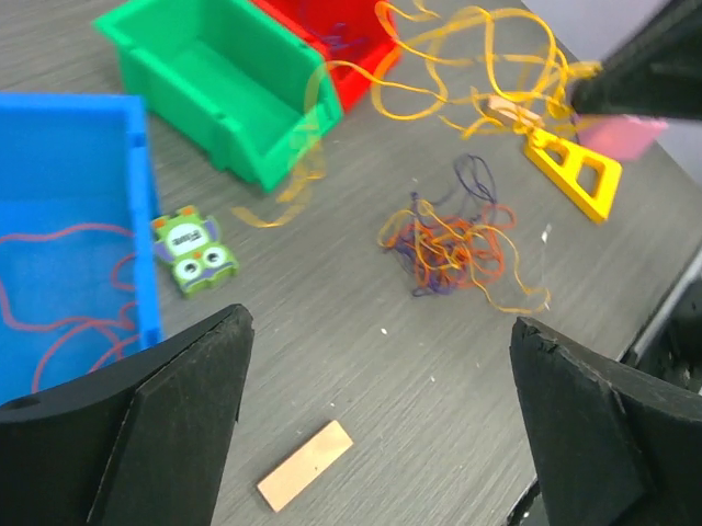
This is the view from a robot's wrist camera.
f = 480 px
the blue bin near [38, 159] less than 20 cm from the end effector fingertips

no

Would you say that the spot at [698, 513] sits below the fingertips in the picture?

yes

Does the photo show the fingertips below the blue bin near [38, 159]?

yes

